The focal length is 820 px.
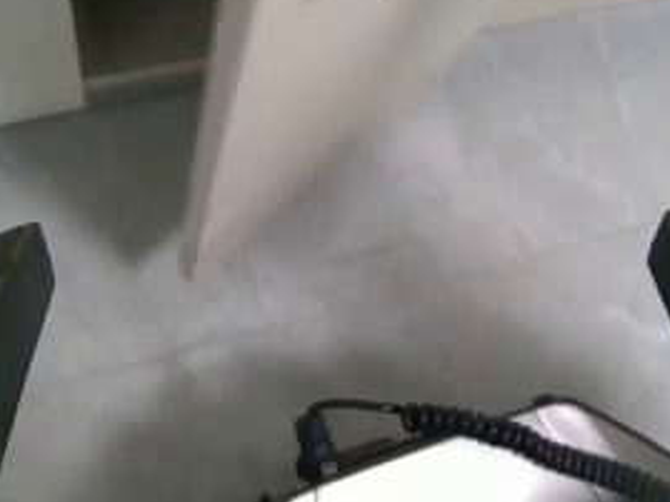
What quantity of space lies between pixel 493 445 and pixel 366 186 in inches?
14.03

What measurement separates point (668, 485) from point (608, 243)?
14.57 inches

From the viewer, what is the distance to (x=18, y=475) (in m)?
0.723

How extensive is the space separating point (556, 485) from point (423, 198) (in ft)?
1.209

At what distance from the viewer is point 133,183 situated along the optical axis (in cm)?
80.8

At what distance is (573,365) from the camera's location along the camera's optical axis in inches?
34.64

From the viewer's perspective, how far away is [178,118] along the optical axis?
836 millimetres

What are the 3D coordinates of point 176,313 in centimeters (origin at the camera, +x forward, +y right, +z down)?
(79.3, -16.0, 6.2)

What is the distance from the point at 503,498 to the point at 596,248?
0.405 meters

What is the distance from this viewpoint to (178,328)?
0.789 m

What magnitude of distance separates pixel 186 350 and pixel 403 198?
0.932 ft

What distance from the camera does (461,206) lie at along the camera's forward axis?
89.4 centimetres

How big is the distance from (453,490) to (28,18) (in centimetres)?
45.4

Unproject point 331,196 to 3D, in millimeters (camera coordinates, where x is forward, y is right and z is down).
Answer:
(864, -8, -58)

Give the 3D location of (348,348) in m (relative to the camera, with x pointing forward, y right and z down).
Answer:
(0.826, 0.011, 0.100)

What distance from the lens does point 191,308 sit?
2.617 ft

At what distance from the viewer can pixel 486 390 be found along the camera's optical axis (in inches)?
33.40

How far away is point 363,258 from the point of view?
2.802ft
